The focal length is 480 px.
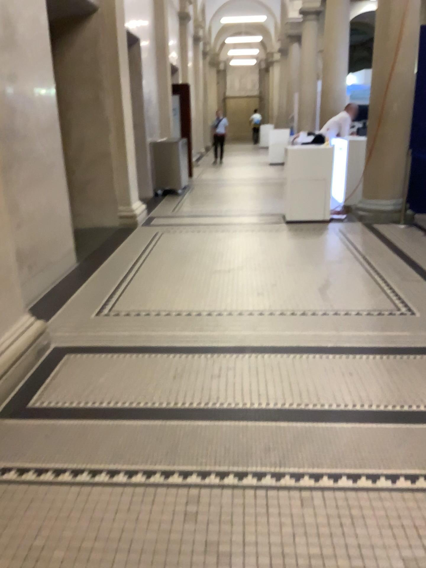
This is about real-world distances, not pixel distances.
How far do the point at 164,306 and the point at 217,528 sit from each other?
7.32ft

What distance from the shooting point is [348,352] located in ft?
9.93

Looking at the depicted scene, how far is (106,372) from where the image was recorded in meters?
2.85

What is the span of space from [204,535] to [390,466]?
0.84 m

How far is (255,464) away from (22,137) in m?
3.04

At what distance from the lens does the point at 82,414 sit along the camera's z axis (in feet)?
7.99

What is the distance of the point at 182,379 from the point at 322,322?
4.03 feet

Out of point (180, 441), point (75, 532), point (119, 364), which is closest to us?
point (75, 532)

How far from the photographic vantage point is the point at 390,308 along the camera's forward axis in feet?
12.0

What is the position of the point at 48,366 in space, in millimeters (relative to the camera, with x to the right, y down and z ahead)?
(-1000, 541, 2930)

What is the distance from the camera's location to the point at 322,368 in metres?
2.85

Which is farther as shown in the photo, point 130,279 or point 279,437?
point 130,279

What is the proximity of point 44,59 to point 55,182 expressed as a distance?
3.48ft

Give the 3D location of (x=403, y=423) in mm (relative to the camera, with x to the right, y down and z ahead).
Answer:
(925, 704, 2307)

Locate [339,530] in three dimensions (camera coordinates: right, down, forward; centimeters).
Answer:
(46, 91, 172)

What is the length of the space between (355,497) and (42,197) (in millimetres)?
3448

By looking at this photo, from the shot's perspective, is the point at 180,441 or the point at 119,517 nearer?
the point at 119,517

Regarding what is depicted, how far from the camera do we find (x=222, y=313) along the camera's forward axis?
369cm

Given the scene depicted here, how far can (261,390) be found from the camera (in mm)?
2629

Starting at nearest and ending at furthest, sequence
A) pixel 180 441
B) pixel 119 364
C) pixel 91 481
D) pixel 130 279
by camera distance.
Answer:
pixel 91 481 → pixel 180 441 → pixel 119 364 → pixel 130 279

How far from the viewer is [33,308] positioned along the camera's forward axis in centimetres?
383

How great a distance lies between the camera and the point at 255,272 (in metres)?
4.58

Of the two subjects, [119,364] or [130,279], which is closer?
[119,364]
